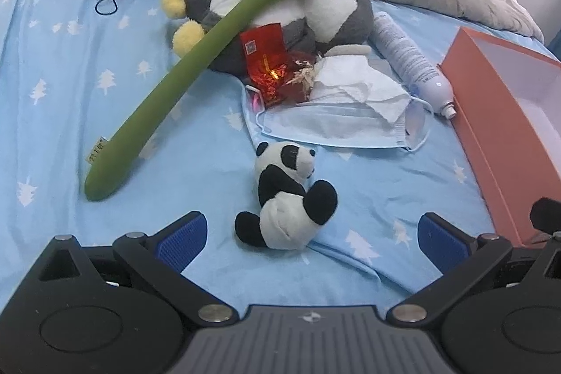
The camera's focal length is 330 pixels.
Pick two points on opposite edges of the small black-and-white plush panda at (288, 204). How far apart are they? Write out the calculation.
Actual size ≈ 9.9 cm
Endpoints: (275, 248), (305, 148)
Apparent size = √((305 − 275)² + (248 − 148)²) = 104 px
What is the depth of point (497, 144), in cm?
38.9
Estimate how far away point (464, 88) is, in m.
0.468
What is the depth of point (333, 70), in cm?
42.9
